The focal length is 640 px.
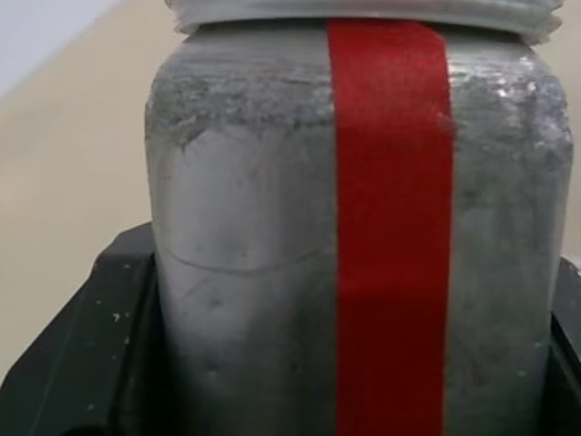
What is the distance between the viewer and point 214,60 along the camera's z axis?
0.062m

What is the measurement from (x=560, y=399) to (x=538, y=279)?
0.012m

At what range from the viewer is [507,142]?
58mm

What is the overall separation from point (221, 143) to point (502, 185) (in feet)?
0.086

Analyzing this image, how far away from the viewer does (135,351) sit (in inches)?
2.51

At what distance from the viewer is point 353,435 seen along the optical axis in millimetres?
61

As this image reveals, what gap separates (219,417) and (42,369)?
18mm

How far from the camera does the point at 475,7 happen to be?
0.203 ft

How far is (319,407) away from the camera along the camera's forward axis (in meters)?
0.061

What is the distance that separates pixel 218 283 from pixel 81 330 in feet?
0.052

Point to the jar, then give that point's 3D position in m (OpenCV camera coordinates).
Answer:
[358, 296], at (0.006, 0.007, 0.059)

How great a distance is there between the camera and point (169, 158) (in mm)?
63

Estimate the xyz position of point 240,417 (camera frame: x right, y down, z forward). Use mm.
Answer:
(-5, 20, 65)

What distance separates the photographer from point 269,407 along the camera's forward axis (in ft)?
0.207

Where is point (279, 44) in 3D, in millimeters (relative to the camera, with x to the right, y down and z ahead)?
(-1, -17, 62)
